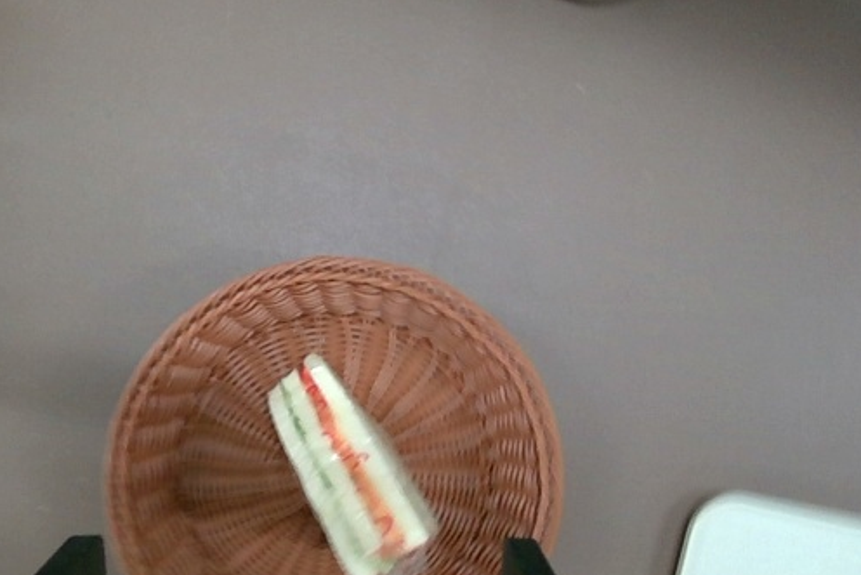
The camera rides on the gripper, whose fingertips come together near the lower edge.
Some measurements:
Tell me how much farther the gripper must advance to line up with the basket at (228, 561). ~28.6 centimeters
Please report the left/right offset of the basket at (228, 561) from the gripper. Left by 7.8 centimeters
